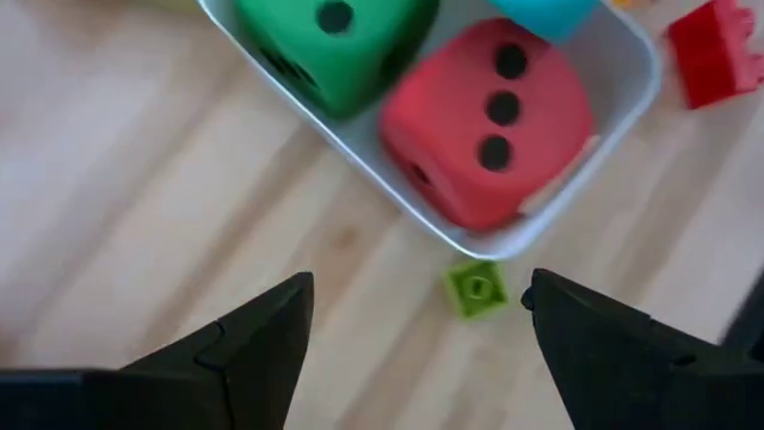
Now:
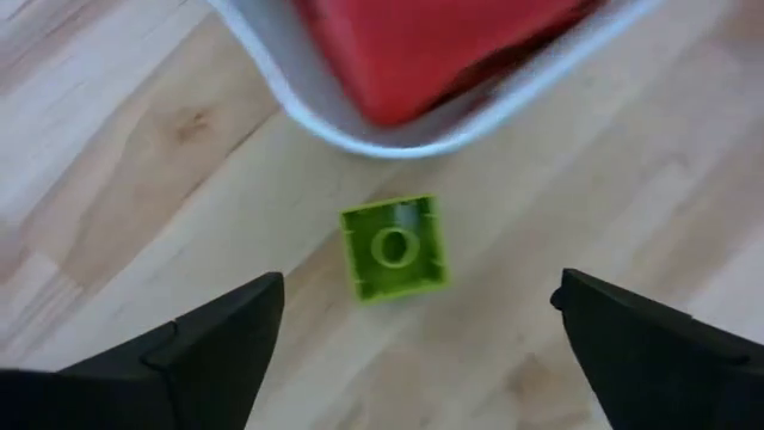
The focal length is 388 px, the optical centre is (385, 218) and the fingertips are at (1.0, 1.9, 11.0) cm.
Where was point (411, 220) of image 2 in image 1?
[484, 273]
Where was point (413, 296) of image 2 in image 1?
[490, 313]
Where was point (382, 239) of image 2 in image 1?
[470, 283]
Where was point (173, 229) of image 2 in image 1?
[347, 297]
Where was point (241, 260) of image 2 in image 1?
[386, 308]
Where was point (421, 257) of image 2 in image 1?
[491, 290]
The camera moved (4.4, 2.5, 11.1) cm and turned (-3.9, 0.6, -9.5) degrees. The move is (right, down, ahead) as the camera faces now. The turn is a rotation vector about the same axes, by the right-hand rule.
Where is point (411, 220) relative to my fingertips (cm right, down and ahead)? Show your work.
Match in image 1: (484, 273)
Lens distortion: small
Corrected for the turn = (484, 273) rotated by (3.9, -0.6, 9.5) degrees = (471, 261)
Disparity in x = 471 - 411 = 60 px
Pixels from centre = 471 - 385 = 86 px
Depth = (focal length · move right - pixels from centre · move ahead) / disparity = (388 · 4.4 - 86 · 11.1) / 60 = (1707.2 - 954.6) / 60 = 752.6 / 60 = 12.5 cm
Right of the camera = (x - centre x) · depth / focal length = (411 - 385) · 12.5 / 388 = 0.8 cm
Down from the camera = (y - centre y) · depth / focal length = (220 - 218) · 12.5 / 388 = 0.1 cm
From the fingertips = (right, down, depth) - fingertips = (0.8, 0.1, 12.5) - (1.0, 1.9, 11.0) = (-0.2, -1.8, 1.5) cm
If I closed now, would that point be between the fingertips? no
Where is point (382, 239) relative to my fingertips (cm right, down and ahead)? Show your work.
Match in image 1: (470, 283)
Lens distortion: small
Corrected for the turn = (470, 283) rotated by (3.9, -0.6, 9.5) degrees = (455, 269)
Disparity in x = 455 - 382 = 73 px
Pixels from centre = 455 - 385 = 70 px
Depth = (focal length · move right - pixels from centre · move ahead) / disparity = (388 · 4.4 - 70 · 11.1) / 73 = (1707.2 - 777) / 73 = 930.2 / 73 = 12.7 cm
Right of the camera = (x - centre x) · depth / focal length = (382 - 385) · 12.7 / 388 = -0.1 cm
Down from the camera = (y - centre y) · depth / focal length = (239 - 218) · 12.7 / 388 = 0.7 cm
From the fingertips = (right, down, depth) - fingertips = (-0.1, 0.7, 12.7) - (1.0, 1.9, 11.0) = (-1.1, -1.2, 1.7) cm
If I closed now, would that point be between the fingertips? no
